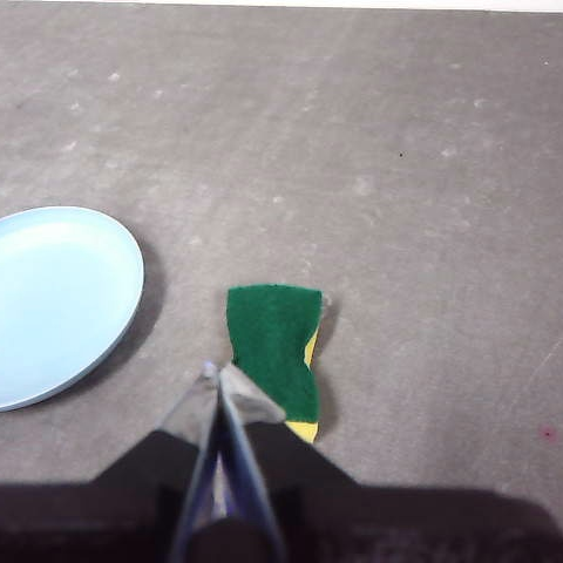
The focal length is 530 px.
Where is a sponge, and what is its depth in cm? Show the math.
Location: (272, 319)
Edge pixels: (232, 361), (310, 363)
Apparent size = √((310 - 232)² + (363 - 361)²) = 78 px
True size ≈ 5.2 cm
Depth = focal length × true size / apparent size = 530 × 5.2 / 78 = 35.3 cm
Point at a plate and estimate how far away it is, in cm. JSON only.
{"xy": [17, 311], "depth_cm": 43.4}
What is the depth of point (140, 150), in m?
0.564
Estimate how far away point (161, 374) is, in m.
0.382
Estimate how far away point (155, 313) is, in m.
0.419
